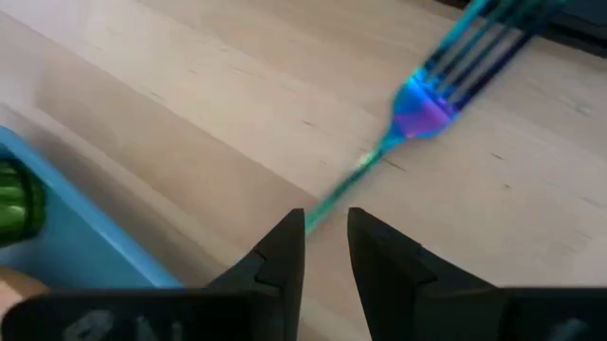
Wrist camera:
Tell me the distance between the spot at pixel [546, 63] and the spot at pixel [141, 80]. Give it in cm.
21.4
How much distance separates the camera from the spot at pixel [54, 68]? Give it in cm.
22.7
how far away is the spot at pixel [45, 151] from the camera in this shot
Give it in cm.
23.5
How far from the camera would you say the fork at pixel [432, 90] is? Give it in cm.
13.4
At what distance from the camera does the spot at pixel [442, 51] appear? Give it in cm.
13.3
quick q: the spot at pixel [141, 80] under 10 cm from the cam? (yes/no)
no
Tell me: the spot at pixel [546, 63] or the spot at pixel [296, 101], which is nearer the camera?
spot at pixel [546, 63]
